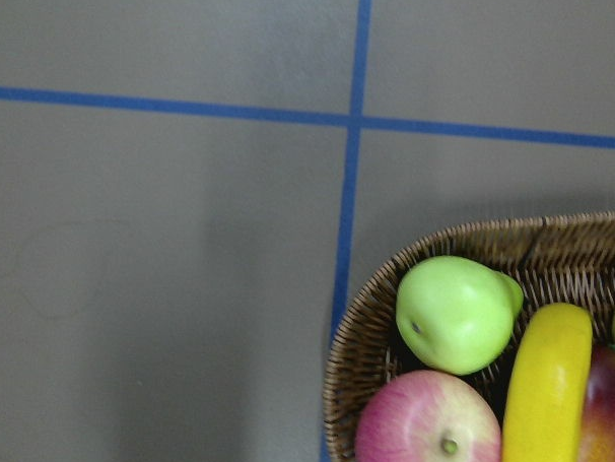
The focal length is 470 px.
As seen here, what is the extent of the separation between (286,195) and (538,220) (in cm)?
17.3

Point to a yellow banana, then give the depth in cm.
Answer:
[543,394], 25.7 cm

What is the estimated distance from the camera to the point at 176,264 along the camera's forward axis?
339 mm

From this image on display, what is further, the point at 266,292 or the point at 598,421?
the point at 266,292

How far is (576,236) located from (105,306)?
0.33 meters

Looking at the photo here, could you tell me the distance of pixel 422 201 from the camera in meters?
0.35

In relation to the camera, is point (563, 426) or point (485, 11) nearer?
point (563, 426)

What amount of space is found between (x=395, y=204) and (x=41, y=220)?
0.26 metres

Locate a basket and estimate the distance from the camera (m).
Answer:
(468,236), 0.305 m

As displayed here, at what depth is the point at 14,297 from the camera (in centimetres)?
33.2

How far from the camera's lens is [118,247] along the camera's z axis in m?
0.34

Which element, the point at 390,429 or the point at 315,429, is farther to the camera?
the point at 315,429

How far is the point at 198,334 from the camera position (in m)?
0.34

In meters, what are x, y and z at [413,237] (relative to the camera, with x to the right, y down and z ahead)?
(0.079, 0.005, 0.348)

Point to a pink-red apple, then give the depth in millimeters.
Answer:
(427, 430), 254 millimeters

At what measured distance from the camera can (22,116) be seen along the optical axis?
34.5cm

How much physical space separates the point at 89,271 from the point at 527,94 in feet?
1.16

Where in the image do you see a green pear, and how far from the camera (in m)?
(453, 313), 0.266 m

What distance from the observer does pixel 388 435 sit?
0.26m

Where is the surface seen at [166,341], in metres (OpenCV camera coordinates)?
(-0.100, 0.078, 0.334)

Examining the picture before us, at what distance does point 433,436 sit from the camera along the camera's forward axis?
0.25 metres
